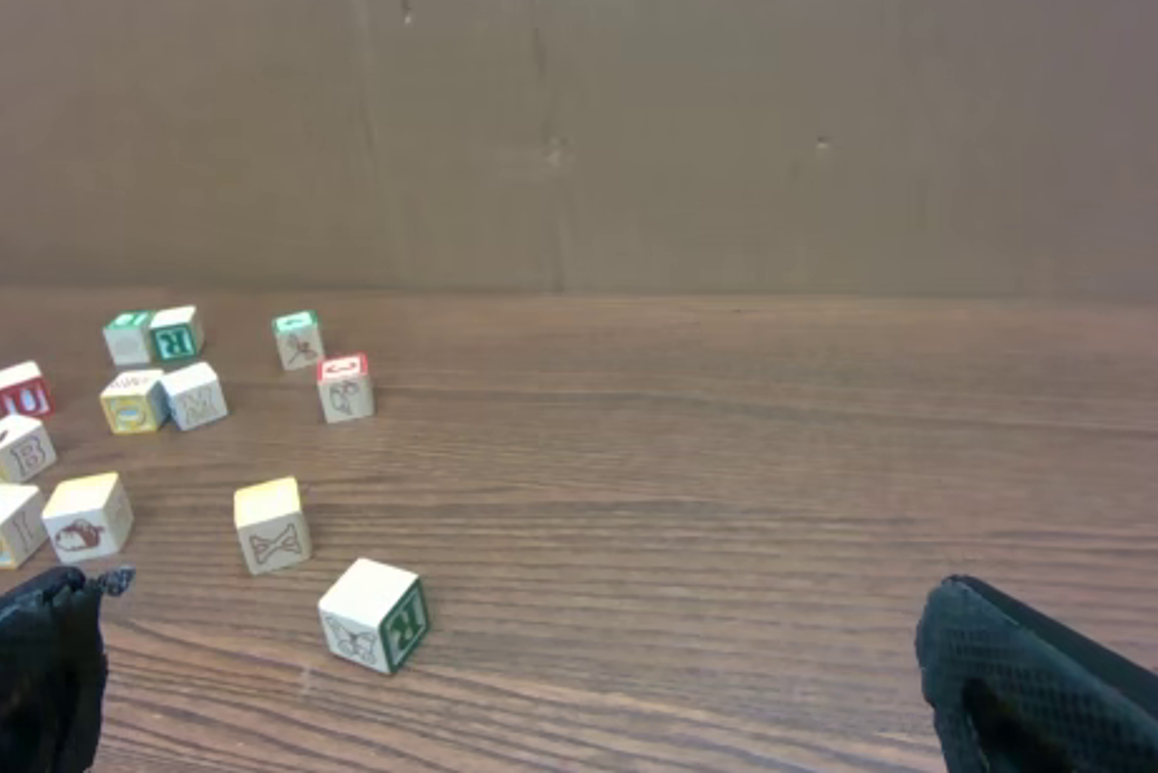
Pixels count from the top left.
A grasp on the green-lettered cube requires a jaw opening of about 46mm.
